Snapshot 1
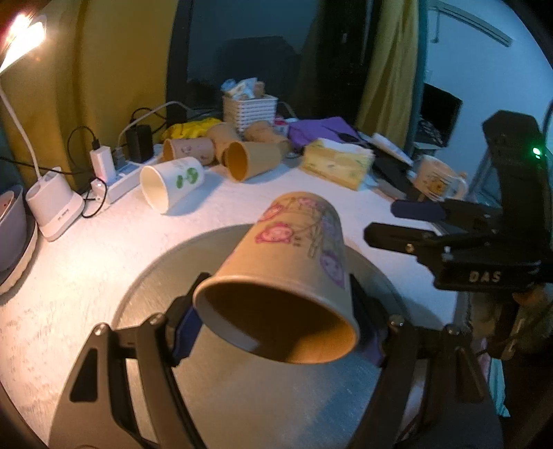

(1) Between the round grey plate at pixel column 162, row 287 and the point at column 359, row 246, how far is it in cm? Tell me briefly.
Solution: roughly 24.6 centimetres
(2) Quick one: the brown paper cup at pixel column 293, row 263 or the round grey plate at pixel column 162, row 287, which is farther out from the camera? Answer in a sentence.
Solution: The round grey plate is farther.
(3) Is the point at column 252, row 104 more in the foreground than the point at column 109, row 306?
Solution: no
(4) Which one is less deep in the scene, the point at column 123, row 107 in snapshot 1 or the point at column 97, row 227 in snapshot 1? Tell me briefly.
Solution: The point at column 97, row 227 in snapshot 1, I think.
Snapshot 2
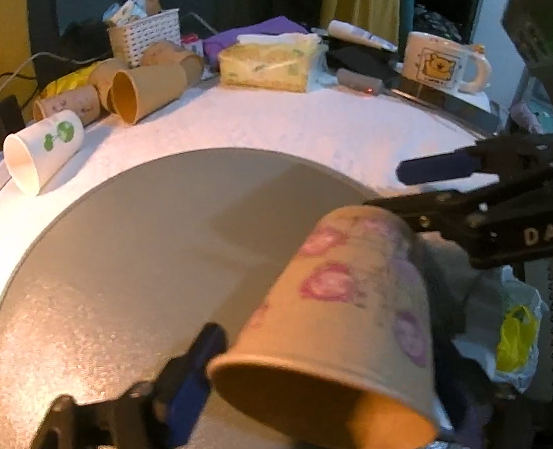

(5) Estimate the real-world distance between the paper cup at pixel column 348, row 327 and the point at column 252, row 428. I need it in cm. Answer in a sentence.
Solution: It comes to 8.1 centimetres.
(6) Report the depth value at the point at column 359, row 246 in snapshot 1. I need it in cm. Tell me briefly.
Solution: Around 26.8 centimetres.
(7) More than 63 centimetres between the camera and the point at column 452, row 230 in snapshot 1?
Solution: no
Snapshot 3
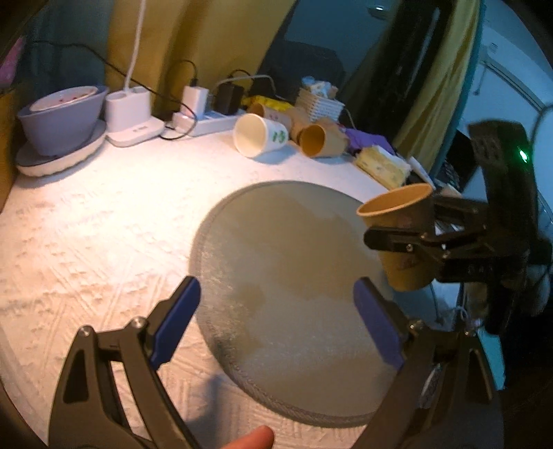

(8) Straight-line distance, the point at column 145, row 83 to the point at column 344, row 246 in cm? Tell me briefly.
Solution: approx 41.7 centimetres
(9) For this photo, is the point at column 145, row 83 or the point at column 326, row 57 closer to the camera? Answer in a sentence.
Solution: The nearer one is the point at column 145, row 83.
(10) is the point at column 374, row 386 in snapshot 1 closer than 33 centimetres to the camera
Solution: yes
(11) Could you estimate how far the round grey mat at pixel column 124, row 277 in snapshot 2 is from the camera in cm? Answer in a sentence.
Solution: It's roughly 16.6 centimetres from the lens.
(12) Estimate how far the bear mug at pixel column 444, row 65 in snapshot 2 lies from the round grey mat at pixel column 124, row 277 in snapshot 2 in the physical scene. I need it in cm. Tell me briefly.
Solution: 45.3 centimetres or so.
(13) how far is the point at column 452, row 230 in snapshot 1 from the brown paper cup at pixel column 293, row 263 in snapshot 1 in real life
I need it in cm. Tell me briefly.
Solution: Straight line: 40.8 centimetres.
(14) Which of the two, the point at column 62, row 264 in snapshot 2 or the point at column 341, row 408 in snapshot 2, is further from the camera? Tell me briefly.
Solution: Probably the point at column 62, row 264 in snapshot 2.
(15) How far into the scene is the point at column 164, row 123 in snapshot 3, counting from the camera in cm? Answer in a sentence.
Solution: It's about 32.9 centimetres away.
